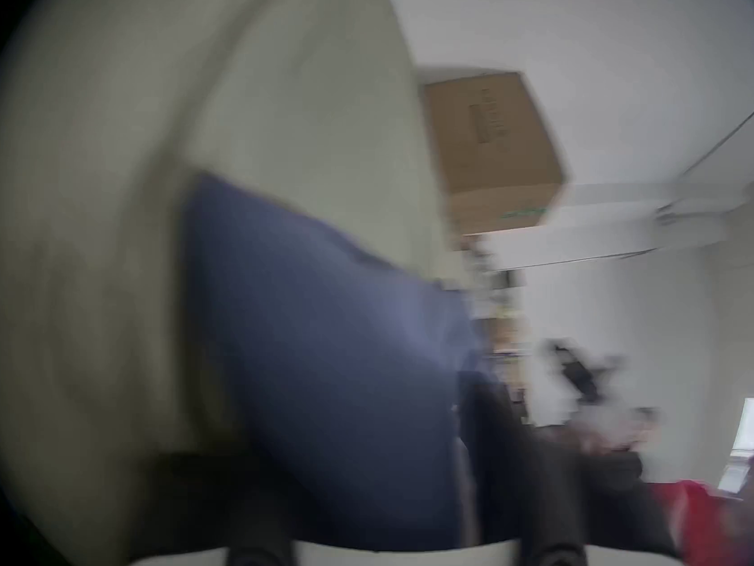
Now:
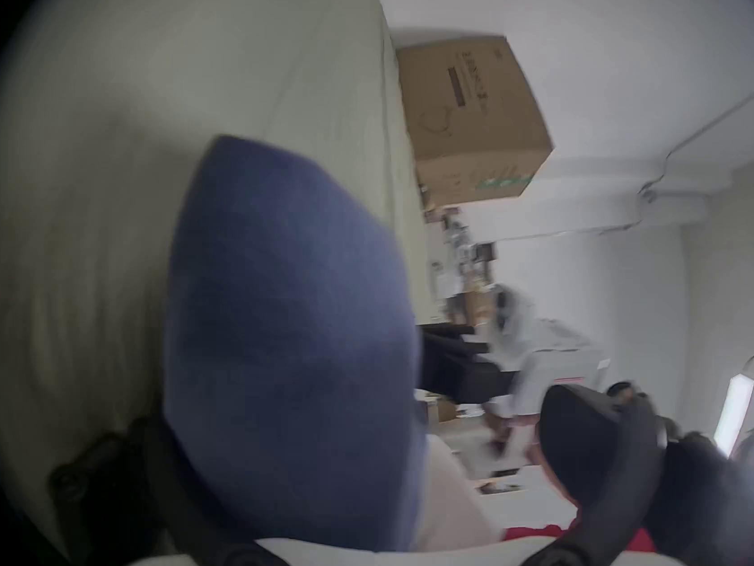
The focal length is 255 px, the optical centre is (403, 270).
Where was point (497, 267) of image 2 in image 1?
[524, 293]
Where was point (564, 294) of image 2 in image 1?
[585, 320]
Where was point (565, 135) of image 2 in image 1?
[582, 165]
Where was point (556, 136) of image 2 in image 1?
[574, 167]
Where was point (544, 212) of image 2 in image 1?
[565, 239]
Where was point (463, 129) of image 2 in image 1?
[485, 165]
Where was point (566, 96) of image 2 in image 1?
[581, 126]
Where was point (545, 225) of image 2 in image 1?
[566, 252]
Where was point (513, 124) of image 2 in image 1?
[530, 158]
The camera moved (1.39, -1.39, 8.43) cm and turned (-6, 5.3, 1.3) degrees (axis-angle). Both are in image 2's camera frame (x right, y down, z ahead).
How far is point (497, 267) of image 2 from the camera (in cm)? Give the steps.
In image 1: (524, 293)
Lens distortion: too large to triangulate
Depth: about 296.4 cm
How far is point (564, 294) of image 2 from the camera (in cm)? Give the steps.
In image 1: (585, 320)
Lens distortion: too large to triangulate
Depth: about 279.7 cm
